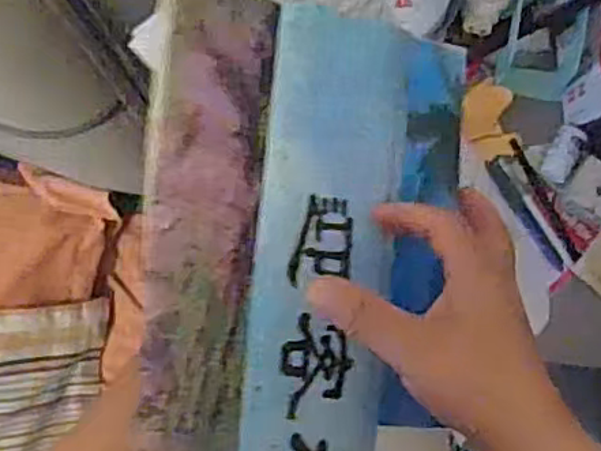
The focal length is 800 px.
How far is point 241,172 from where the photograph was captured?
1.299ft

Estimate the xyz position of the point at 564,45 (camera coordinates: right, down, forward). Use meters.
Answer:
(0.284, -0.193, 0.848)

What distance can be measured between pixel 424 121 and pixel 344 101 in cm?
4.8

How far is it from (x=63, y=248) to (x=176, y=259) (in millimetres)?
378

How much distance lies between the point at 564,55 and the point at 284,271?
58.0cm

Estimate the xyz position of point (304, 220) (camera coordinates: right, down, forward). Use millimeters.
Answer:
(3, -3, 405)

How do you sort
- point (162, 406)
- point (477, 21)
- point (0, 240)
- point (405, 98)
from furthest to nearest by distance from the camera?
1. point (477, 21)
2. point (0, 240)
3. point (405, 98)
4. point (162, 406)

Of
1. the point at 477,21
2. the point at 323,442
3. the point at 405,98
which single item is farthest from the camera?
the point at 477,21

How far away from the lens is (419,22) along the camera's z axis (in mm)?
671

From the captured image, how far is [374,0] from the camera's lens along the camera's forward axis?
19.25 inches

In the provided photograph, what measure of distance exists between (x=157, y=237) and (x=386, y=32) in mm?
171

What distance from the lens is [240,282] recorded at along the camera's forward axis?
1.280 ft

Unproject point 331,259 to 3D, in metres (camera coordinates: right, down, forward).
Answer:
(0.016, 0.017, 0.406)

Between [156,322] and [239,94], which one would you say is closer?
[156,322]

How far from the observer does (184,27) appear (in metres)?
0.383

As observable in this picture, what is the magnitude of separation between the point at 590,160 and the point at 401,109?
0.431m

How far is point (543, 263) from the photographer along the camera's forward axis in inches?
32.61

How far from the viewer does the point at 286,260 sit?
1.304ft

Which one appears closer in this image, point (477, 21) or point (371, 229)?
point (371, 229)

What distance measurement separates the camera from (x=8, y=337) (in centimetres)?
71.0

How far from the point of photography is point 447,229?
1.240 feet

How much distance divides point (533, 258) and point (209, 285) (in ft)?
1.776
